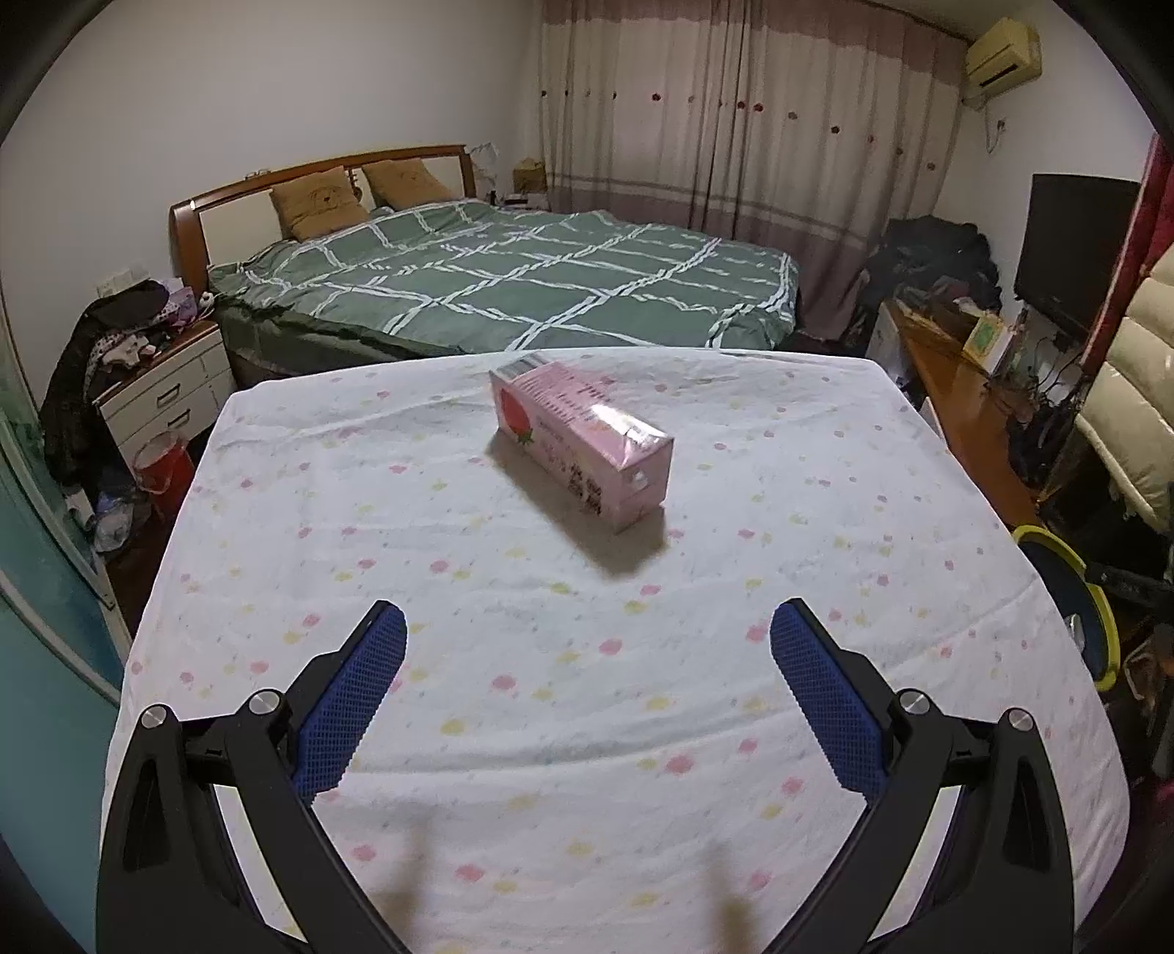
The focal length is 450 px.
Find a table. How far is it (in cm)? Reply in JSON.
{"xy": [930, 612], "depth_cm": 20.2}
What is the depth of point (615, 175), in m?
2.600
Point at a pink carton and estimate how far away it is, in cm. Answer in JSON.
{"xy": [584, 439], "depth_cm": 22.9}
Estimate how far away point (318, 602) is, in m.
0.194
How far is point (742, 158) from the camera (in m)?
2.180
